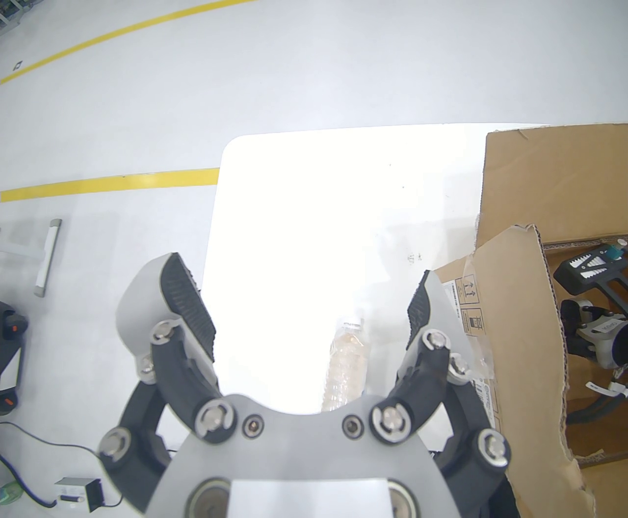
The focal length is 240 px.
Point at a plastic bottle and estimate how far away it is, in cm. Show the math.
Pixel: (350, 351)
Edges: (329, 361), (367, 367)
Size in the image = √((367 - 329)² + (367 - 361)²) = 38 px
True size ≈ 6.2 cm
Depth = focal length × true size / size in the image = 240 × 6.2 / 38 = 39.2 cm
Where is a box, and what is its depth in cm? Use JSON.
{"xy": [555, 189], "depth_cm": 22.5}
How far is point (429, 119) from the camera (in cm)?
116.2
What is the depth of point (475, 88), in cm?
116.0
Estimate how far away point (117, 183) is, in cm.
129.6
